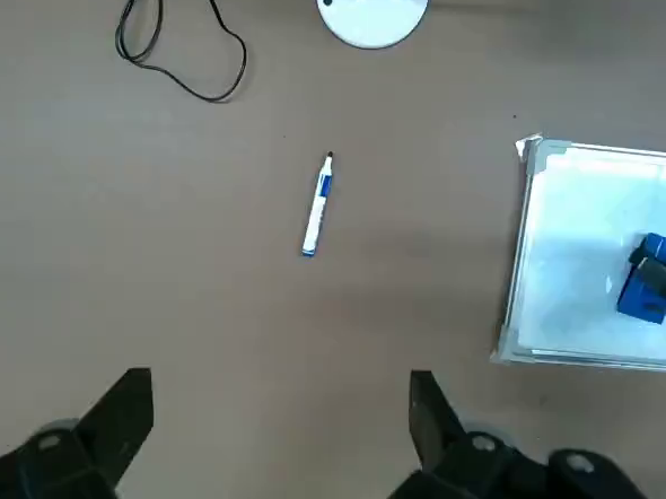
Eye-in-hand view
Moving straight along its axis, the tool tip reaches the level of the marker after 0.41 m.
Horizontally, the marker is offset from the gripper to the right.
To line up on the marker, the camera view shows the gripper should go up.
